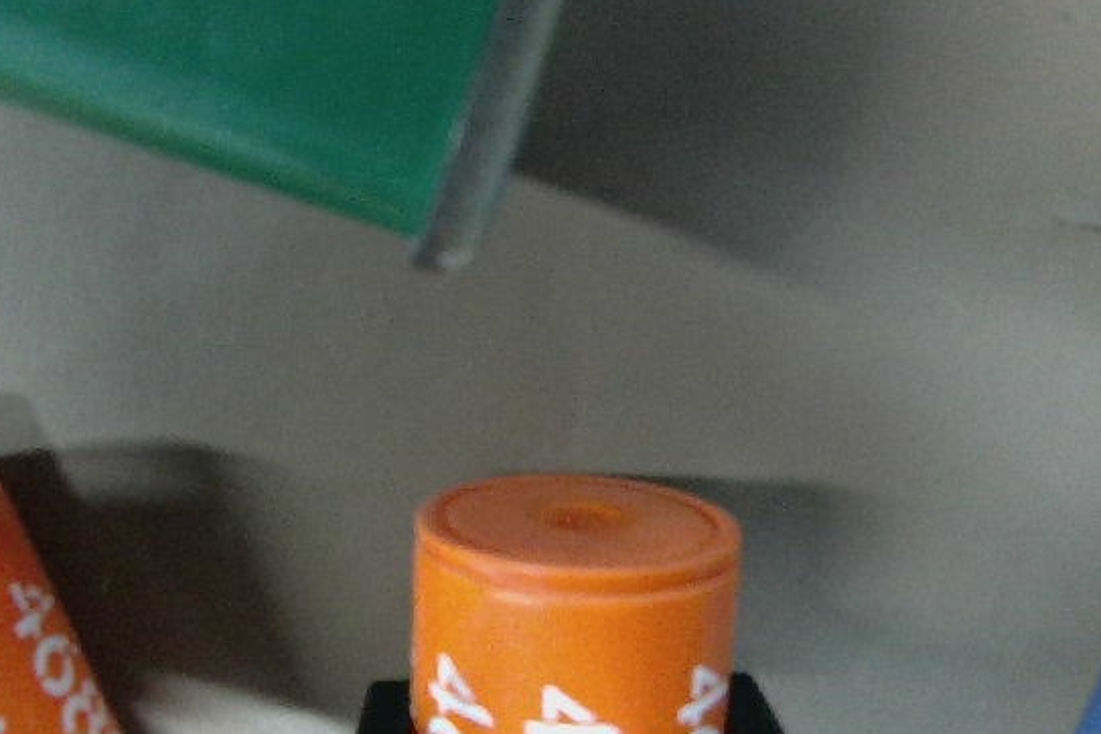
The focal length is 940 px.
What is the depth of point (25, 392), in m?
0.145
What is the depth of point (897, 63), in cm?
15.2
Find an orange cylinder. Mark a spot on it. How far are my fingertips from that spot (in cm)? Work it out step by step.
Where the fingertips would meet: at (568, 721), depth ≈ 16.0 cm
Orange cylinder: at (578, 595), depth ≈ 11.8 cm
Forward = object depth − fingertip depth = 11.8 − 16.0 = -4.2 cm
Right of the fingertips ≈ -0.2 cm
Down from the fingertips ≈ -3.1 cm
Distance = √(forward² + right² + down²) = √((-4.2)² + (-0.2)² + (-3.1)²) = 5.2 cm
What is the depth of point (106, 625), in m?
0.153
